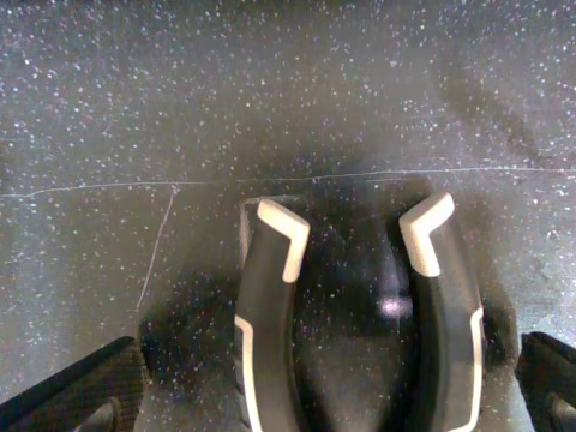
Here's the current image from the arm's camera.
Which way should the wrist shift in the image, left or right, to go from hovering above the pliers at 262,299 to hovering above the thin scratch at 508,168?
right

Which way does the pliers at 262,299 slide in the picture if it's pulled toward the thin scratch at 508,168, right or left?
right

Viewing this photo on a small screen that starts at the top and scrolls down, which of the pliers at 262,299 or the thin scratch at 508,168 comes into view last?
the pliers

